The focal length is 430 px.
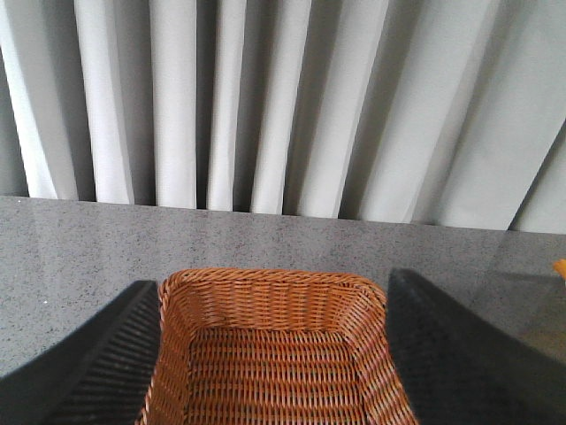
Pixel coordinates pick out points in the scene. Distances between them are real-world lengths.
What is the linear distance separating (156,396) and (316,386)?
0.156m

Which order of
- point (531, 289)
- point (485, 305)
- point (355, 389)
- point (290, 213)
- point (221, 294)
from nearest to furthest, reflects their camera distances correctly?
point (355, 389)
point (221, 294)
point (485, 305)
point (531, 289)
point (290, 213)

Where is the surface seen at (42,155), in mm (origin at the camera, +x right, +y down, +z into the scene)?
(-332, -52, 604)

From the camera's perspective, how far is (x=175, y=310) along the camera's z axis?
1.465 feet

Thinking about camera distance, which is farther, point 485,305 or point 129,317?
point 485,305

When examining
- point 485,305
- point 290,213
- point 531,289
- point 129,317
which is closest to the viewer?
point 129,317

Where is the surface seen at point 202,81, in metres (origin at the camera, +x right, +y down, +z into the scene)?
(-0.111, -0.153, 0.597)

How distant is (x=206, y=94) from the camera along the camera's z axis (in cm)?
61.1

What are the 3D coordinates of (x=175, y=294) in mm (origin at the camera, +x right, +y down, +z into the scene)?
(-113, 106, 454)

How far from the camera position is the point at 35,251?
0.562 meters

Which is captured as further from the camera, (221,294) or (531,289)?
(531,289)

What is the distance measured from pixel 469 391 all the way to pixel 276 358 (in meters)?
0.408

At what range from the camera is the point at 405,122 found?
624 millimetres

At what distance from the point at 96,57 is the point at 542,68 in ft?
1.912

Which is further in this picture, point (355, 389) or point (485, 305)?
point (485, 305)

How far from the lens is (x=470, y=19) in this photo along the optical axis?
533 mm

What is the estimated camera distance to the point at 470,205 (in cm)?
72.3

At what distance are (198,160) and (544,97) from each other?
19.67 inches

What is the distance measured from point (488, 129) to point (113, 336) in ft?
2.196

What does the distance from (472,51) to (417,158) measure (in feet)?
0.526

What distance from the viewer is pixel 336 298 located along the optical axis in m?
0.492

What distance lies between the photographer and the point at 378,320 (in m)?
0.460

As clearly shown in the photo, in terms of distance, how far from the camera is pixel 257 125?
0.643 m
